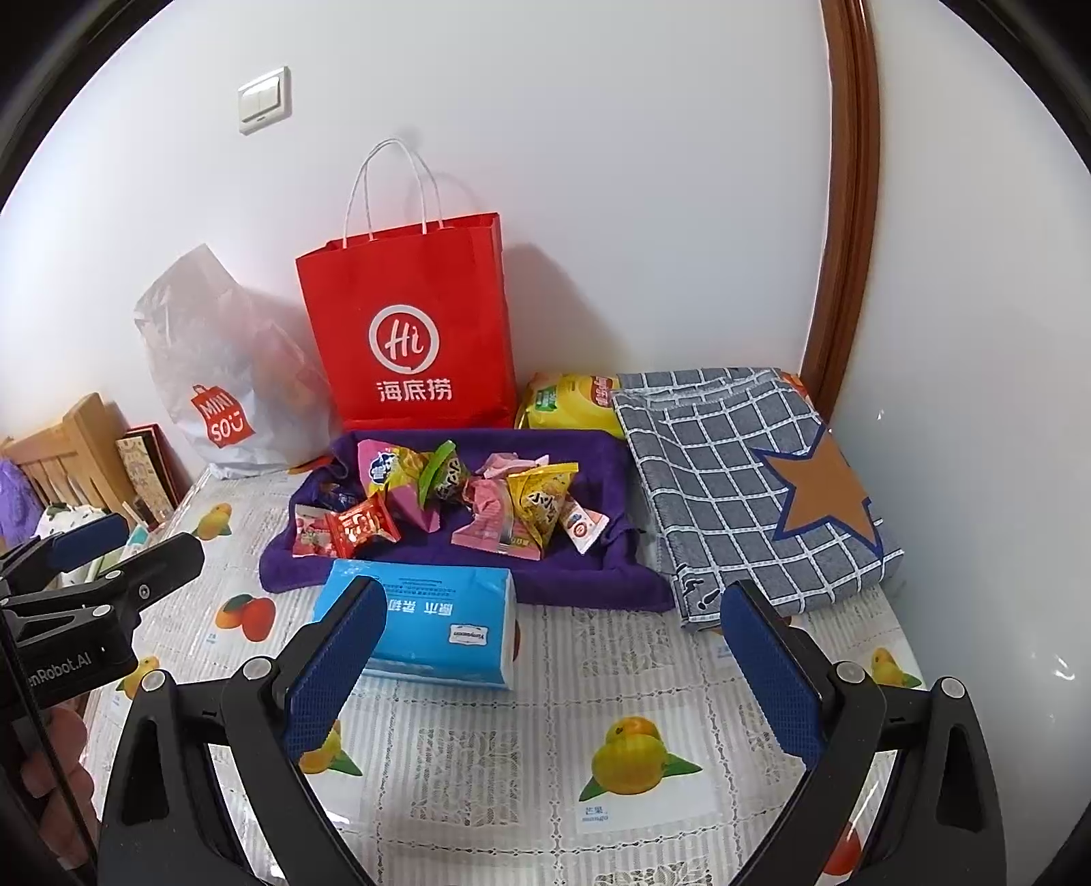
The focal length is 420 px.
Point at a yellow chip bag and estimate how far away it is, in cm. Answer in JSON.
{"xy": [539, 490], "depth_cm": 36.8}
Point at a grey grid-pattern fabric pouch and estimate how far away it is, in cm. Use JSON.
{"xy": [710, 435], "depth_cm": 47.9}
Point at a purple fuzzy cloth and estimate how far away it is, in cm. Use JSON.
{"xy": [604, 576], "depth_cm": 33.4}
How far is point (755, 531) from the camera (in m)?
0.375
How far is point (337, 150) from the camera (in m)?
0.372
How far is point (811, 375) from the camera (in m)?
0.568
